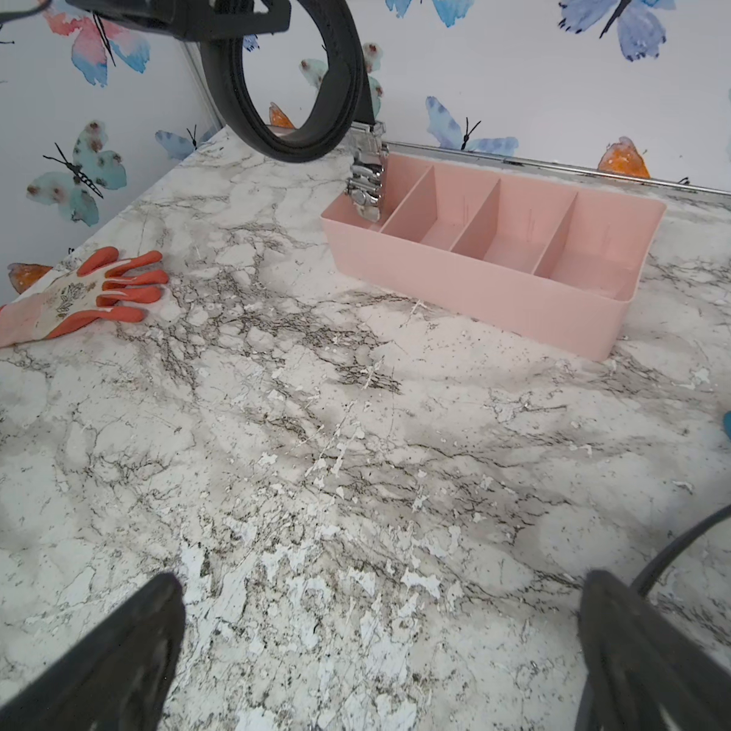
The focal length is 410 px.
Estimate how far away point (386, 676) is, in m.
0.254
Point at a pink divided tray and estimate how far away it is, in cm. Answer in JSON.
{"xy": [523, 252], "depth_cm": 42.5}
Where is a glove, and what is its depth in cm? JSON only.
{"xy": [80, 298], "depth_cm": 49.2}
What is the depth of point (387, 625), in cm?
26.8
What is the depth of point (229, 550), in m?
0.314
